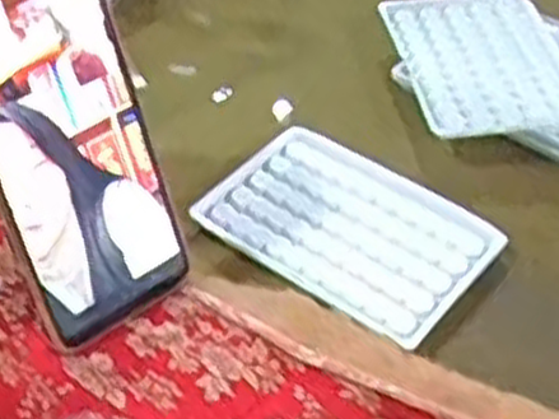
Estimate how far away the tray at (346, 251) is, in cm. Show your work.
Opposite edges: (235, 168), (462, 295)
Actual size ≈ 13.0 cm
Apparent size = √((462 − 235)² + (295 − 168)²) = 260 px
Focal length ≈ 990 px
Distance from the camera = focal length × actual size / apparent size = 990 × 13.0 / 260 = 49.5 cm
